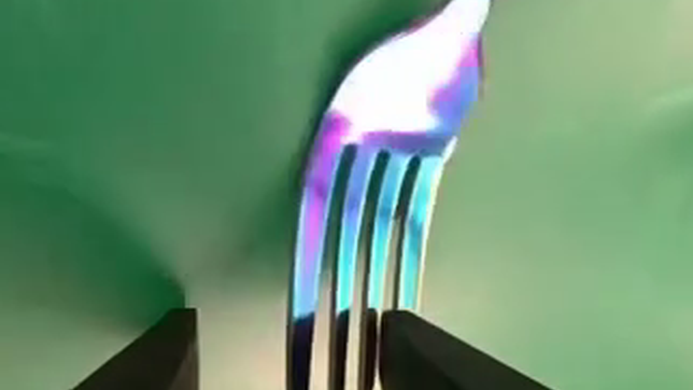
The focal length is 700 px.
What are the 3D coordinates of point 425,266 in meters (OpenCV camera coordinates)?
(0.014, 0.013, 0.131)

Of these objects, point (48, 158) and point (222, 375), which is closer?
point (48, 158)

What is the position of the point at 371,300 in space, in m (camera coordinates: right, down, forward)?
(0.004, 0.019, 0.124)

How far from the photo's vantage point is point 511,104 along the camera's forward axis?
0.408 feet

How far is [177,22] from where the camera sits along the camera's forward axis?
90 millimetres

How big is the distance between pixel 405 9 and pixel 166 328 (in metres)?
0.057

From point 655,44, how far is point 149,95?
0.092 meters

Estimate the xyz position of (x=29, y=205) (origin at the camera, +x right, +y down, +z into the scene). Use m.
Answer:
(-0.043, 0.001, 0.090)

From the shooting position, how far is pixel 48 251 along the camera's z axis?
0.308 ft

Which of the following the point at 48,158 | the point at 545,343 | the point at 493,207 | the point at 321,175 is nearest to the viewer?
the point at 48,158

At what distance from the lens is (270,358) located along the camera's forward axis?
4.83 inches

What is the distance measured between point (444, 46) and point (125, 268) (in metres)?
0.058

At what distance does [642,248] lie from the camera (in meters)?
0.160

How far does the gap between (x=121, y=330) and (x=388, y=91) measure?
0.055 meters

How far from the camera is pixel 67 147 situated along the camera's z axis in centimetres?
8.9

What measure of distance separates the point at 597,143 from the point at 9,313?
4.23 inches

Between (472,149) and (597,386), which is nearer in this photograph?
(472,149)

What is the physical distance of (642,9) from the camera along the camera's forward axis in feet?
0.424

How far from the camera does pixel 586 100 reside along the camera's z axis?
13.2 centimetres

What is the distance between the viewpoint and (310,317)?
12.1 centimetres

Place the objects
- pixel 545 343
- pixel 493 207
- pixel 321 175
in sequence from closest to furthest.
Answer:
pixel 321 175 → pixel 493 207 → pixel 545 343

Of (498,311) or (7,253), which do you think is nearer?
(7,253)

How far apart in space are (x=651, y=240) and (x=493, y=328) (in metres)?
0.040
